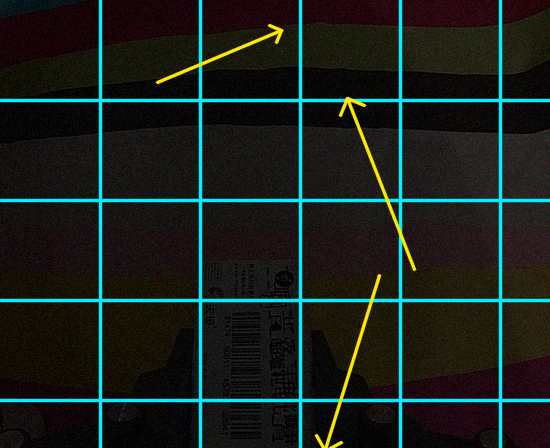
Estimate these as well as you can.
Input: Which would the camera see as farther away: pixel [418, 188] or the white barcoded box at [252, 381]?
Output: Pixel [418, 188]
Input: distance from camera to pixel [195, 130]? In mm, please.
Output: About 179 millimetres
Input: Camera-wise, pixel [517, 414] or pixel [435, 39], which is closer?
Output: Pixel [517, 414]
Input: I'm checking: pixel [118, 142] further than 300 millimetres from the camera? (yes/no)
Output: No
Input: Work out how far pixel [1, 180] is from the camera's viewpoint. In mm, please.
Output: About 154 millimetres
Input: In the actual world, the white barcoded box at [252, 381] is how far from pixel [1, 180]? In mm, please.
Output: About 156 millimetres
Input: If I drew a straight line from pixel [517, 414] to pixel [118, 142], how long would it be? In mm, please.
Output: About 212 millimetres
